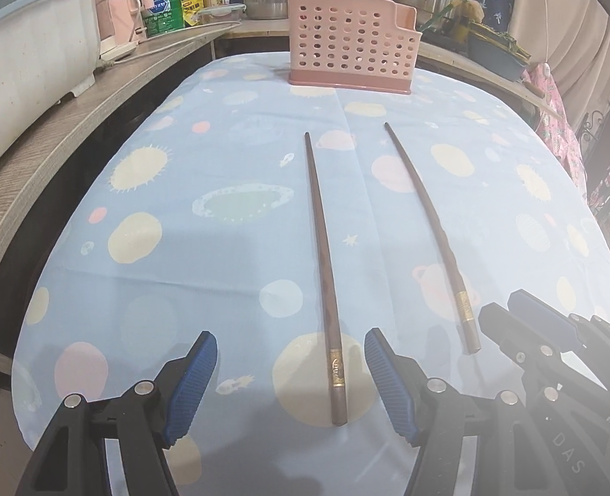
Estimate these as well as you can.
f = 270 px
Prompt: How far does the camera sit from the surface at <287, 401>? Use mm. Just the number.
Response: 119

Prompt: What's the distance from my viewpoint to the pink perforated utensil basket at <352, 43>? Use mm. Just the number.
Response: 282

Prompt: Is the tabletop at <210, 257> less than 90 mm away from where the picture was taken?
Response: No

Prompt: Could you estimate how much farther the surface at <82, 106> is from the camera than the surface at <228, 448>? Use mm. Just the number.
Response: 97

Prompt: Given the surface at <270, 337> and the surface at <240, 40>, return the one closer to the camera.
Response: surface at <270, 337>

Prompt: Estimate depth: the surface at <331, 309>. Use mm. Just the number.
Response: 149

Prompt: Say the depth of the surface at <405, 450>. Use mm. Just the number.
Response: 103

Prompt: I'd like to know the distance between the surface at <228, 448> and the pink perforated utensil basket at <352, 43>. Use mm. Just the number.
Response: 429

